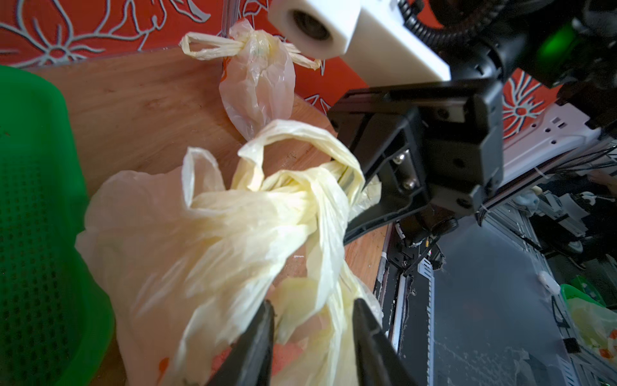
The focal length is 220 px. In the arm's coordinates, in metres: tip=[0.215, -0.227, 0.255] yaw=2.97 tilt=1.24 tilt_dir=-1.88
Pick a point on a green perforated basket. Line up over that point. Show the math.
Green perforated basket: at (56, 314)
Where the gripper would land: (312, 309)
Gap right in the picture ≈ -0.192 m
Gap up in the picture ≈ 0.033 m, ignoring height (the point only appears below the landing spot because of the viewpoint)
Picture right, in the arm's axes = (cos(yaw), sin(yaw)) = (cos(2.97), sin(2.97)) = (-0.985, 0.171)
Picture up, in the arm's axes = (-sin(yaw), cos(yaw)) = (-0.171, -0.985)
Move = gap right · picture right + gap up · picture up = -0.192 · (-0.985, 0.171) + 0.033 · (-0.171, -0.985) = (0.183, -0.065) m
Goal = tip + move = (0.215, -0.227) + (0.183, -0.065) = (0.398, -0.292) m
Length of the move = √(0.183² + (-0.065)²) = 0.194 m
Lined up before moving (within 0.02 m)? 0.194 ≥ 0.02, so no
